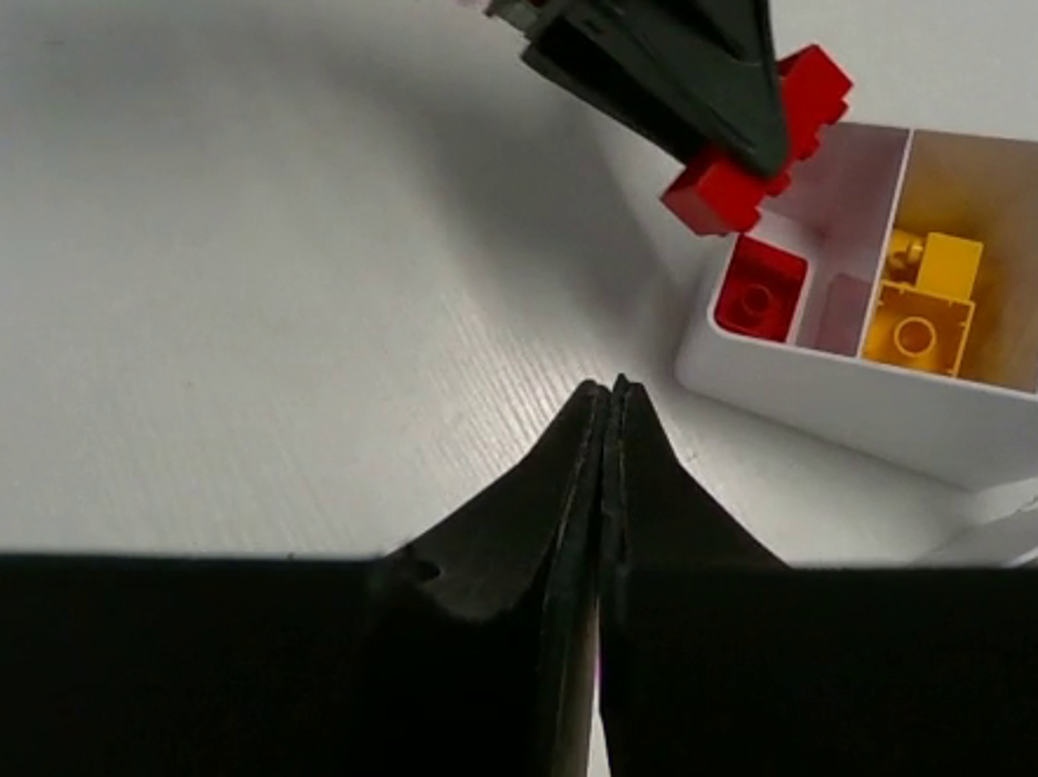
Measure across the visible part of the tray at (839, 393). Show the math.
True size ≈ 13.6 cm
Edge pixels: (945, 479), (980, 136)
Size in the image = √((980 − 945)² + (479 − 136)²) = 345 px
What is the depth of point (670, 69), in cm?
25.6
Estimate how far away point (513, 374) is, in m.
0.367
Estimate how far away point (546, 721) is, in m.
0.062
